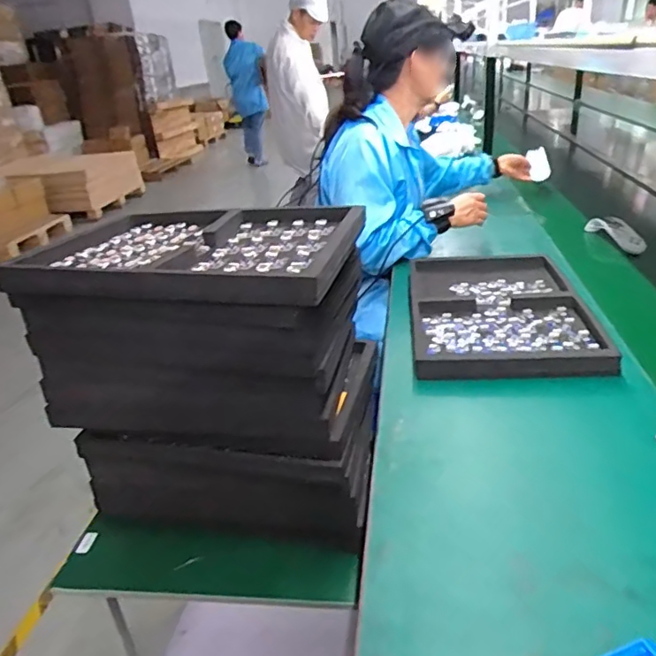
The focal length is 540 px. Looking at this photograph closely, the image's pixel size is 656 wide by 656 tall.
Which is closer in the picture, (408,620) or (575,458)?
(408,620)

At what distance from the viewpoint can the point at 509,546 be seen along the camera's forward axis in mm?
555

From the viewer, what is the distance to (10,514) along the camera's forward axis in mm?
1543

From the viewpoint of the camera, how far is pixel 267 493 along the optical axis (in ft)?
2.822

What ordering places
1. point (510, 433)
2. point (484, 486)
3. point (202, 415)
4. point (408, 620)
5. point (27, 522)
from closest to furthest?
point (408, 620) < point (484, 486) < point (510, 433) < point (202, 415) < point (27, 522)

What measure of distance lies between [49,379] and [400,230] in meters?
0.766

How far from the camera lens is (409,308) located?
988 millimetres

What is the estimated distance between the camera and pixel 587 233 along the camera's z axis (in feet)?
4.417

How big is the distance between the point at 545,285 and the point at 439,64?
1.867 ft

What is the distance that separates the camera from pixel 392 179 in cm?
122.1

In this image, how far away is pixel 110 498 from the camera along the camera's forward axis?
848mm

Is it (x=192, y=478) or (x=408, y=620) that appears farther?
(x=192, y=478)

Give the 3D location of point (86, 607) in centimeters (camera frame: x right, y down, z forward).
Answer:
(-54.2, 62.7, 124.8)

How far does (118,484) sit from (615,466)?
2.281 feet

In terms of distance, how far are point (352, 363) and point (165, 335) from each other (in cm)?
33.8

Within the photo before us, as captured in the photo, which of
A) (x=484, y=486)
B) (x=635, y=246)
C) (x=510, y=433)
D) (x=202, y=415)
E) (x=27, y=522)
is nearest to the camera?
(x=484, y=486)

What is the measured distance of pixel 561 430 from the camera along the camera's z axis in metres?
0.691

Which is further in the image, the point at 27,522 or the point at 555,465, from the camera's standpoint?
the point at 27,522

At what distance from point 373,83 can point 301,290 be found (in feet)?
2.831

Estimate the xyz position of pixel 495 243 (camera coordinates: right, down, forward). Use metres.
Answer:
(0.402, -0.203, 1.275)

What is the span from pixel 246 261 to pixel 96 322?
21.2 cm

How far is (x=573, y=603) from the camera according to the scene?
493 millimetres

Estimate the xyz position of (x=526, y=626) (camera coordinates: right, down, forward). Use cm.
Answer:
(17.5, 26.3, 47.9)
